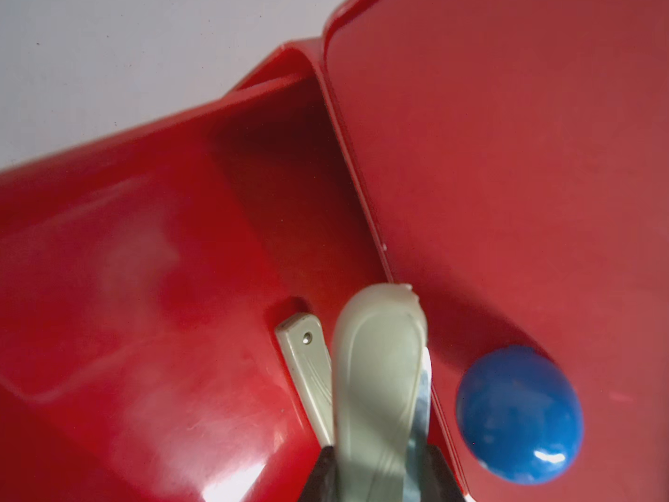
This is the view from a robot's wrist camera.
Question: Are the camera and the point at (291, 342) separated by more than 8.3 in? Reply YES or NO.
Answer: NO

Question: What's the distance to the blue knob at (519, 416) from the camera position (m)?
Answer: 0.076 m

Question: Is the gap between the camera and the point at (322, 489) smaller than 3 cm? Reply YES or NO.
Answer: NO

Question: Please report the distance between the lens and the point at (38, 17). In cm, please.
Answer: 15.5 cm

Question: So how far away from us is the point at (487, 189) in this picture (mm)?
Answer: 71 mm

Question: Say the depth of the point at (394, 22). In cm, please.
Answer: 7.0 cm

